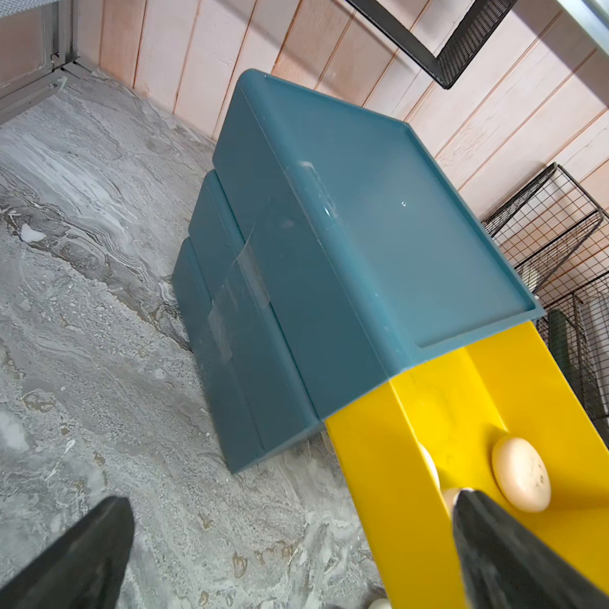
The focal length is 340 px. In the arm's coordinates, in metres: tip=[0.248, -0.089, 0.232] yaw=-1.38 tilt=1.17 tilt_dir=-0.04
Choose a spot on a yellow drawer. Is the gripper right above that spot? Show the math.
Yellow drawer: pixel (500, 401)
Going straight down, the gripper lands at: (150, 555)
Error right in the picture ≈ 0.231 m
Error up in the picture ≈ 0.099 m
Picture right, in the arm's axes = (cos(yaw), sin(yaw)) = (cos(-1.38), sin(-1.38)) = (0.190, -0.982)
Picture up, in the arm's axes = (-sin(yaw), cos(yaw)) = (0.982, 0.190)
Move = error right * picture right + error up * picture up = 0.231 * (0.190, -0.982) + 0.099 * (0.982, 0.190) = (0.141, -0.208) m
New position = tip + move = (0.248, -0.089) + (0.141, -0.208) = (0.389, -0.297) m
Length of the move = sqrt(0.141^2 + (-0.208)^2) = 0.251 m
Lined up (within 0.02 m)? 0.251 >= 0.02, so no
